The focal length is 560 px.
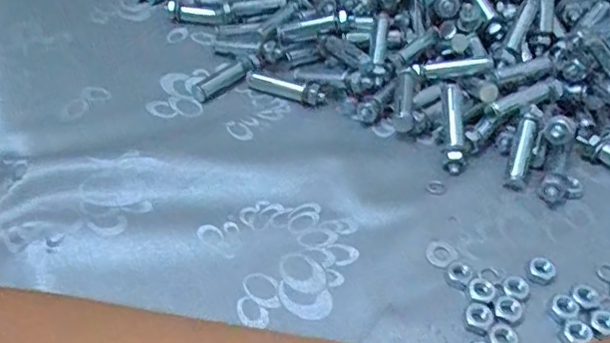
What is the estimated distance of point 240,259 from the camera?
277 mm

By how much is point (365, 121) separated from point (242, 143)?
8.0 cm

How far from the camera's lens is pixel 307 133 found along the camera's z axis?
0.349 metres

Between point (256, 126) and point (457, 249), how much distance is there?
14.3 centimetres

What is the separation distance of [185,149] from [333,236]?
10.2cm

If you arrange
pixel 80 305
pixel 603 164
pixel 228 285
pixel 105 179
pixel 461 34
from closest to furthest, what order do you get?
pixel 80 305
pixel 228 285
pixel 105 179
pixel 603 164
pixel 461 34

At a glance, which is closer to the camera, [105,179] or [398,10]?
[105,179]

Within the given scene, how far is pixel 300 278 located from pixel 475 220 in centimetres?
10.4

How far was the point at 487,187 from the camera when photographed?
32.1 cm

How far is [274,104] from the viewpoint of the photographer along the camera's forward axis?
0.365 meters

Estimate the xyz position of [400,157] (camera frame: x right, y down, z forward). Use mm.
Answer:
(58, -9, 338)

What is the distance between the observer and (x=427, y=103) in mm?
358

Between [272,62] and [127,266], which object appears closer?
[127,266]

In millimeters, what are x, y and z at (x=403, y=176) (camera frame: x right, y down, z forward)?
(57, 3, 323)

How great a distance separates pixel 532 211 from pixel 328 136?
127 millimetres

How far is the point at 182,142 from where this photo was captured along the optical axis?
12.98 inches

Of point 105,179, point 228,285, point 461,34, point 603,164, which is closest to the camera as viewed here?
point 228,285

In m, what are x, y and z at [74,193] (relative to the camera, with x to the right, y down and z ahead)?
(-0.124, 0.012, 0.298)

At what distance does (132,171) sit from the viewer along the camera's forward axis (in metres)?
0.305

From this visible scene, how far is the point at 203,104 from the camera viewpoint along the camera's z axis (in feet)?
1.189

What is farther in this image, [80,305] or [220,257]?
[220,257]

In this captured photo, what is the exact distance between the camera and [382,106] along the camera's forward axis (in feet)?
1.177

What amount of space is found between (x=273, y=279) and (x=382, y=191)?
8.4cm
